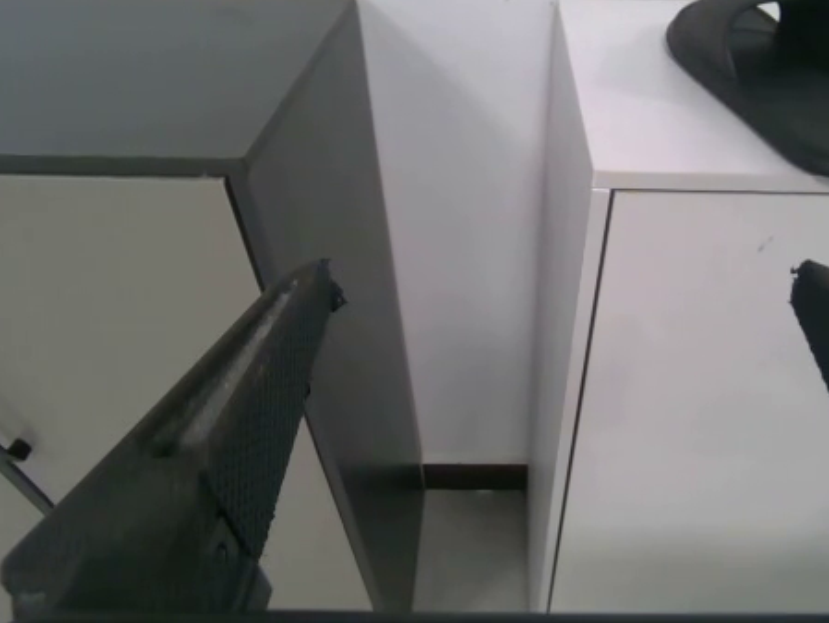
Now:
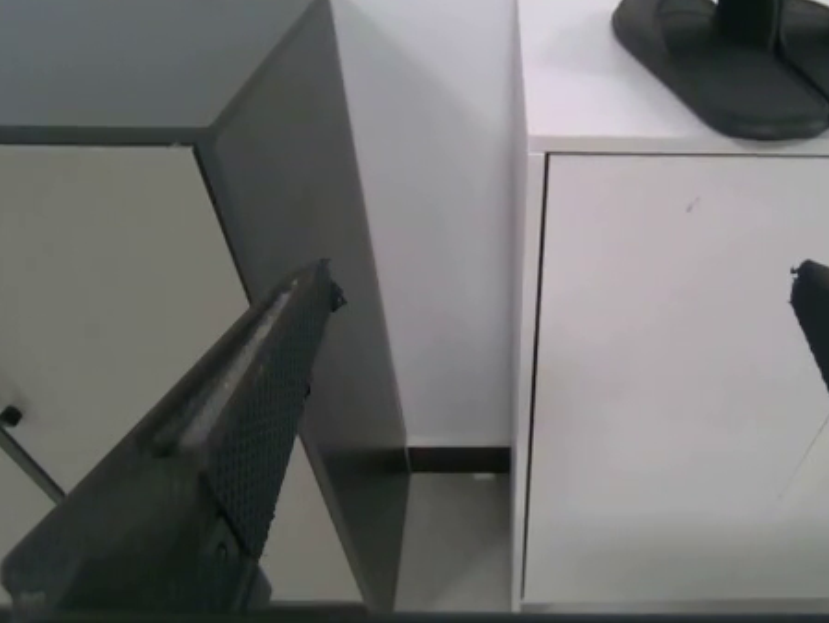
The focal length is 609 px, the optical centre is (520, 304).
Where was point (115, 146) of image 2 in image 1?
[138, 178]
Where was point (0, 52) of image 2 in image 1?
[11, 67]
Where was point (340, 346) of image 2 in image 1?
[364, 371]
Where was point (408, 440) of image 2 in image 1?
[424, 457]
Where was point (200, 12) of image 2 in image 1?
[223, 21]
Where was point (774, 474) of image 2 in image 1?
[822, 514]
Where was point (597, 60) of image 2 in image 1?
[653, 82]
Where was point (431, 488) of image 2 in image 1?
[446, 505]
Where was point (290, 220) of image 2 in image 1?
[320, 248]
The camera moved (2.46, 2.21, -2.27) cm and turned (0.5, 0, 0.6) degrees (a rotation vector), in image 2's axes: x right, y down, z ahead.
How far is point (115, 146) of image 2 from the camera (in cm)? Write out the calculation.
Same point in image 1: (138, 178)
Lens distortion: small
Corrected for the turn = (138, 178) rotated by (-0.5, 0, -0.6) degrees = (137, 188)
Parallax in y = 188 - 146 = 42 px
Pixels from centre = 188 - 304 = -116 px
Depth = (focal length × move down - pixels from centre × move ahead) / parallax = (609 × 2.21 - (-116) × (-2.27)) / 42 = (1345.89 - 263.32) / 42 = 1082.57 / 42 = 25.8 cm
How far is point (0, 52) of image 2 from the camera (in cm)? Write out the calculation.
Same point in image 1: (11, 67)
Lens distortion: small
Corrected for the turn = (11, 67) rotated by (-0.5, 0, -0.6) degrees = (10, 78)
Parallax in y = 78 - 52 = 26 px
Pixels from centre = 78 - 304 = -226 px
Depth = (focal length × move down - pixels from centre × move ahead) / parallax = (609 × 2.21 - (-226) × (-2.27)) / 26 = (1345.89 - 513.02) / 26 = 832.87 / 26 = 32.0 cm
